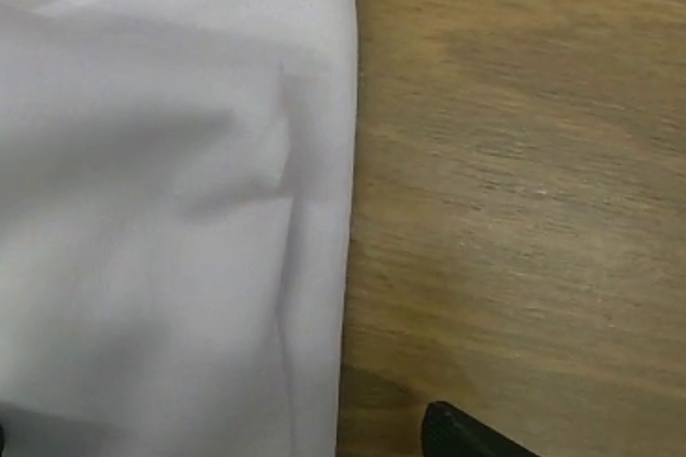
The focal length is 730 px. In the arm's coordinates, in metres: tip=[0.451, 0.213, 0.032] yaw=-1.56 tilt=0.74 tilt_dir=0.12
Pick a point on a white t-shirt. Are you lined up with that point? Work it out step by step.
White t-shirt: pixel (8, 210)
Where the gripper would land, going straight down: (205, 421)
Gap right in the picture ≈ -0.035 m
Gap up in the picture ≈ 0.043 m
Picture right, in the arm's axes = (cos(yaw), sin(yaw)) = (cos(-1.56), sin(-1.56)) = (0.011, -1.000)
Picture up, in the arm's axes = (-sin(yaw), cos(yaw)) = (1.000, 0.011)
Move = gap right × picture right + gap up × picture up = -0.035 × (0.011, -1.000) + 0.043 × (1.000, 0.011) = (0.043, 0.035) m
New position = tip + move = (0.451, 0.213) + (0.043, 0.035) = (0.494, 0.248) m
Length of the move = √(0.043² + 0.035²) = 0.055 m
Lined up (within 0.02 m)? 0.055 ≥ 0.02, so no
